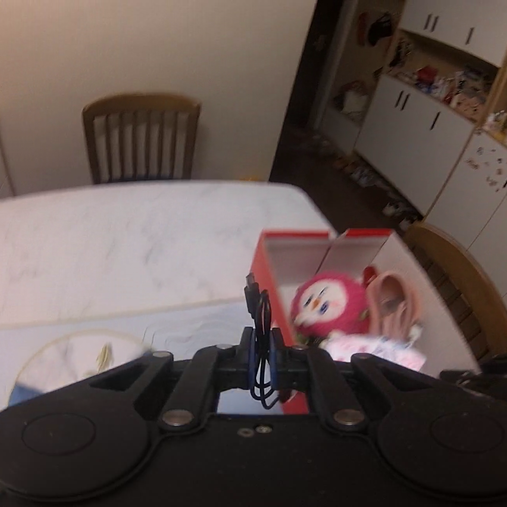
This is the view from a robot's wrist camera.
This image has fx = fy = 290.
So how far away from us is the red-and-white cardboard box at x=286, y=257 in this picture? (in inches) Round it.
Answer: 15 inches.
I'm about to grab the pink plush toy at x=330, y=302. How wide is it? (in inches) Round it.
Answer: 4 inches.
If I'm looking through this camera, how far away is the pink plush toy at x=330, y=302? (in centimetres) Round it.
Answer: 33 centimetres.
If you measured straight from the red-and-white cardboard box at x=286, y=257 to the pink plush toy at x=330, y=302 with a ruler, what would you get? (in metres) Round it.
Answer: 0.09 metres.
